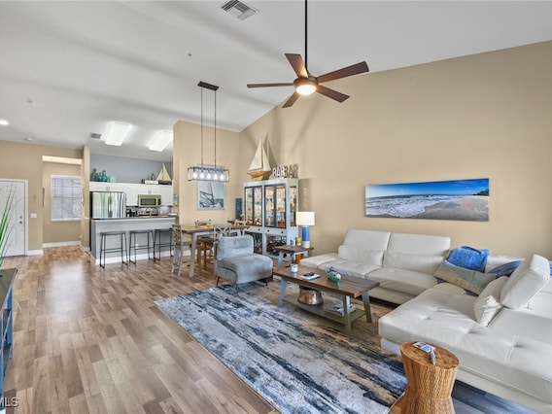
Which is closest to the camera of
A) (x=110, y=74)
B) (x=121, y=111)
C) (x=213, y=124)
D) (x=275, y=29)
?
(x=275, y=29)

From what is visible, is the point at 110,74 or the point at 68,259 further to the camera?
the point at 68,259

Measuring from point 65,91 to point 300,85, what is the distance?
4.51 m

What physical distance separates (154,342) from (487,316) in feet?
9.87

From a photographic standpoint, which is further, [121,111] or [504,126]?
[121,111]

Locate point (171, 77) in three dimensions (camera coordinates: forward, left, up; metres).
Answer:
(4.58, 1.83, 2.26)

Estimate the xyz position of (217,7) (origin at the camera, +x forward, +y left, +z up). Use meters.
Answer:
(3.03, 0.68, 2.28)

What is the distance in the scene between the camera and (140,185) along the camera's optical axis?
8.42 meters

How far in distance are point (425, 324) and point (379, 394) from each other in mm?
659

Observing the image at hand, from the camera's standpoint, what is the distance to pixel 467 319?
2.34 meters

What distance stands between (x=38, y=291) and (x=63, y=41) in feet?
12.3

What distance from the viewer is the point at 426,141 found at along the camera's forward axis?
4.17 meters

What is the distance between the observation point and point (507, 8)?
2820 millimetres

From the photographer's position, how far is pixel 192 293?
158 inches

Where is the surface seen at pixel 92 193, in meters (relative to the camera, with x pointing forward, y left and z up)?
(7.17, 5.10, 0.36)

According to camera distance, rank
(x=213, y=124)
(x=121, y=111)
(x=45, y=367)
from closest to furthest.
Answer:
(x=45, y=367), (x=121, y=111), (x=213, y=124)

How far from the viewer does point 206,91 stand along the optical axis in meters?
5.23

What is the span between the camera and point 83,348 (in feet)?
8.17

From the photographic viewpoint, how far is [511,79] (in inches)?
138

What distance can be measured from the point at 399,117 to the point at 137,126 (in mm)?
5832

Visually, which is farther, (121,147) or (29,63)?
(121,147)

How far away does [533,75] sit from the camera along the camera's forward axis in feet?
11.1

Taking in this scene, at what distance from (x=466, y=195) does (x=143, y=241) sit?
6673mm
